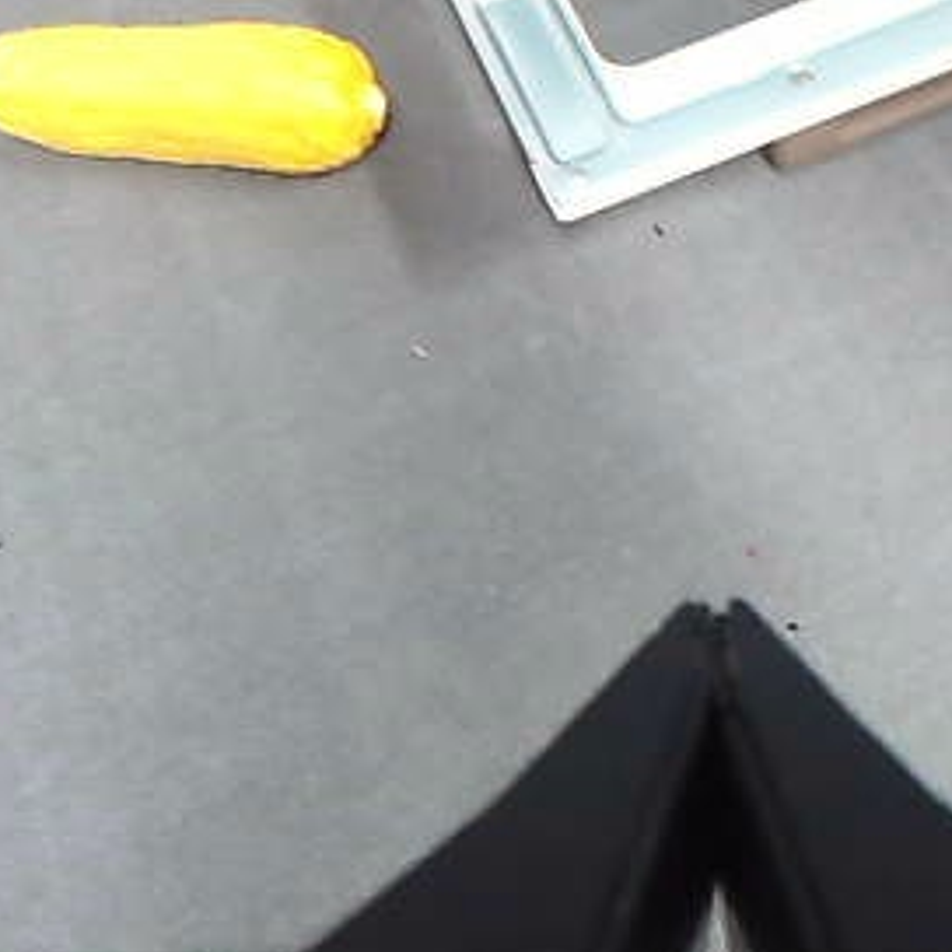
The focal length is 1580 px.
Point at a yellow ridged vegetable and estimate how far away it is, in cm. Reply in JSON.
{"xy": [246, 96], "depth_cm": 48.9}
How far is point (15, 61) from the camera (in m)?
0.504
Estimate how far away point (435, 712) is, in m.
0.445
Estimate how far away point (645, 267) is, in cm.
50.5
